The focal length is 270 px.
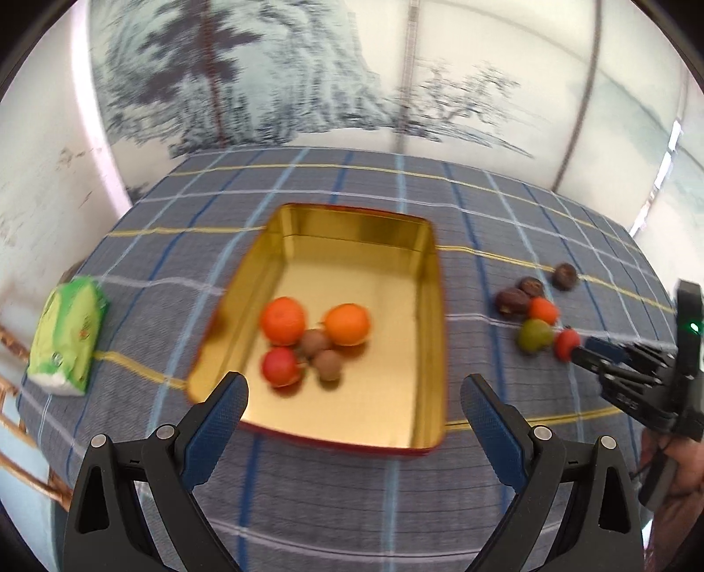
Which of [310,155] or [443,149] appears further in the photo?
[443,149]

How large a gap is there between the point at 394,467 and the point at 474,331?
5.83 inches

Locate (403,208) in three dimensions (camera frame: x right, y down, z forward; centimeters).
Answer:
(7.5, -13.2, 38.2)

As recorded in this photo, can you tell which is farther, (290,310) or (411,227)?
(411,227)

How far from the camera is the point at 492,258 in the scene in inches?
12.66

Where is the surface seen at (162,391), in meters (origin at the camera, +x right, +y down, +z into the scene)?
(-0.173, 0.086, 0.190)

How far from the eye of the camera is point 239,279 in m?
0.22

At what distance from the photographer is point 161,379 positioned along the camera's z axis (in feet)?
0.65

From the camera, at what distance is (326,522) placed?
0.14 m

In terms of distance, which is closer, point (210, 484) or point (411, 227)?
point (210, 484)

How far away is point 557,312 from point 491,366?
107 millimetres

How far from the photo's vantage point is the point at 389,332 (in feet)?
0.81

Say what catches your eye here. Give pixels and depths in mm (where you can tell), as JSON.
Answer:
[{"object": "gold-lined red tin", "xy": [423, 282], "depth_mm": 286}, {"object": "wooden chair", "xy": [29, 479]}, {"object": "red tomato", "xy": [566, 344], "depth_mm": 213}, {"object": "green tissue pack", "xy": [68, 335]}]

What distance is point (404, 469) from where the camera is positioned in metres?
0.17

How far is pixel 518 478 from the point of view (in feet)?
0.17

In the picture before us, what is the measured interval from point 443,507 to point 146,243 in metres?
0.48

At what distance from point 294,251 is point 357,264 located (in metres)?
0.08

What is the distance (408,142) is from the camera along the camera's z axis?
0.62 metres
